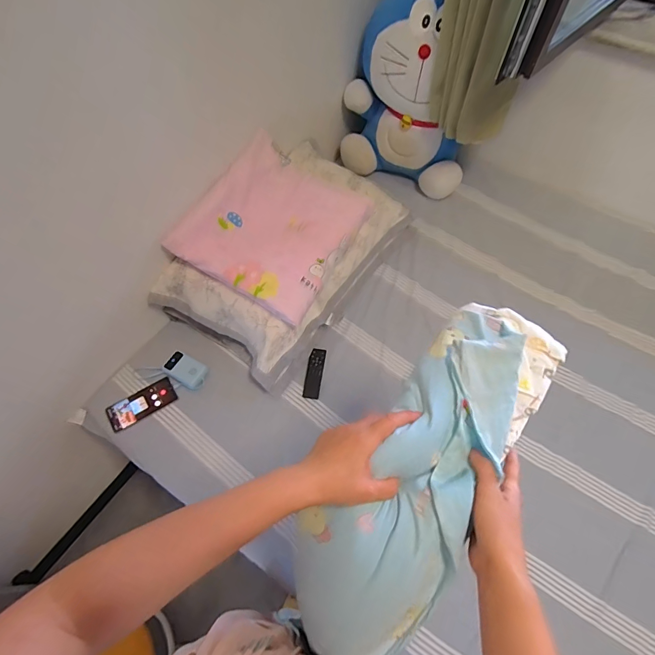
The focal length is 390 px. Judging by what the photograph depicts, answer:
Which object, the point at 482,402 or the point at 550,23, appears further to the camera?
the point at 550,23

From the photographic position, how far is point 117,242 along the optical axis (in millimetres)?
759

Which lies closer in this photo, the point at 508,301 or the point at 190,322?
the point at 190,322

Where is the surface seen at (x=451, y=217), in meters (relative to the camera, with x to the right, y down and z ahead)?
(0.408, -0.363, 1.294)

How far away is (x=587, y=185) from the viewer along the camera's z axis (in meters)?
1.17

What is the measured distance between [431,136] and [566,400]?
0.83m

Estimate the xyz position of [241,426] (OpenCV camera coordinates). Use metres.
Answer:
(-0.221, 0.255, 1.006)

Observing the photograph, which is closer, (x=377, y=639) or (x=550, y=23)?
(x=377, y=639)

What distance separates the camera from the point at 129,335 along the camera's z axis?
3.138 ft

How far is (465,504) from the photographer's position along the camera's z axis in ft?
1.26

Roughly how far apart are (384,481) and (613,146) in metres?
1.22

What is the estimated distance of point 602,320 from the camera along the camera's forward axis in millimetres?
1068

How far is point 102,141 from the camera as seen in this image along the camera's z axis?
618 millimetres

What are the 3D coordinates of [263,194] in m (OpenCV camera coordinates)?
(-0.161, -0.333, 0.985)

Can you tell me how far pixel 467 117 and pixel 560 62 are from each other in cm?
29.4

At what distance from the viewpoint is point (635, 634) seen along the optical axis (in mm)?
734

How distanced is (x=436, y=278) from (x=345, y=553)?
0.93 meters

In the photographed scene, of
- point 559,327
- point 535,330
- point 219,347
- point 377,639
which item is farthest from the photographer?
point 559,327

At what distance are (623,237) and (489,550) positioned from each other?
4.015ft

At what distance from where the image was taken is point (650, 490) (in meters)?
0.88

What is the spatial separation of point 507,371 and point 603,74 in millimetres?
1060

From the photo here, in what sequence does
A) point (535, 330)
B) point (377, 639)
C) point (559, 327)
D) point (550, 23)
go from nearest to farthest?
point (377, 639) → point (535, 330) → point (550, 23) → point (559, 327)

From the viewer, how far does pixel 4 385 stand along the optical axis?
2.185ft
